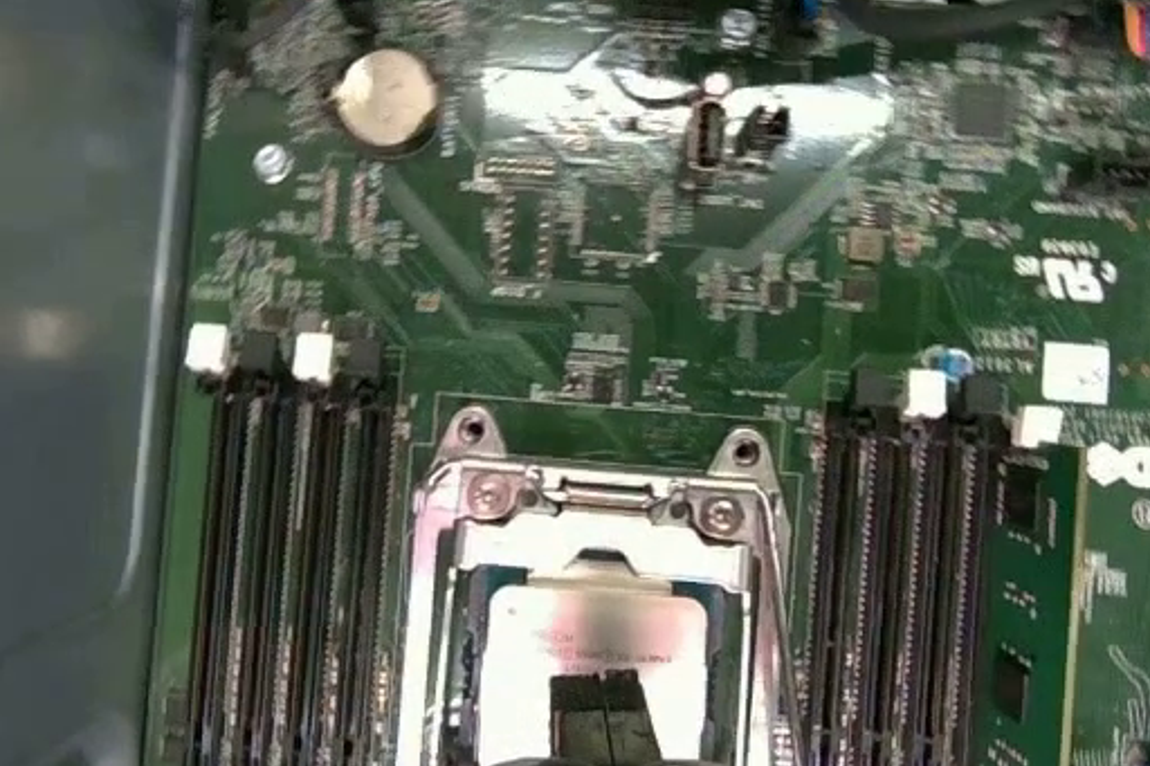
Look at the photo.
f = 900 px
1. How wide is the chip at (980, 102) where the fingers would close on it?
Close to 13 mm.
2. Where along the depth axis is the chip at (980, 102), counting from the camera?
It's about 183 mm away.
